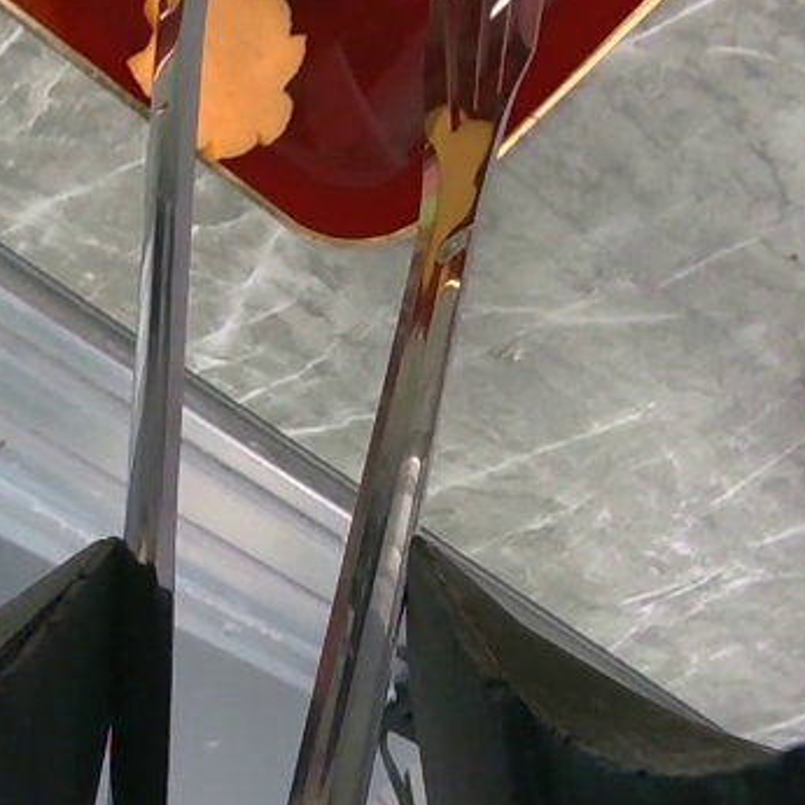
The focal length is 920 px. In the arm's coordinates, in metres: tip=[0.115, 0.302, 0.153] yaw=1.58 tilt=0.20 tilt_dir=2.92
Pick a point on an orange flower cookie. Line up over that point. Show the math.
Orange flower cookie: at (225, 80)
Spot straight below the gripper: (257, 202)
Offset right in the picture ≈ -0.007 m
Offset up in the picture ≈ 0.040 m
Picture right, in the arm's axes = (cos(yaw), sin(yaw)) = (cos(1.58), sin(1.58)) = (-0.009, 1.000)
Picture up, in the arm's axes = (-sin(yaw), cos(yaw)) = (-1.000, -0.009)
Move = offset right × picture right + offset up × picture up = -0.007 × (-0.009, 1.000) + 0.040 × (-1.000, -0.009) = (-0.040, -0.007) m
Goal = tip + move = (0.115, 0.302) + (-0.040, -0.007) = (0.075, 0.295) m
Distance to move = √((-0.040)² + (-0.007)²) = 0.041 m
Lined up before moving (within 0.02 m)? 0.041 ≥ 0.02, so no
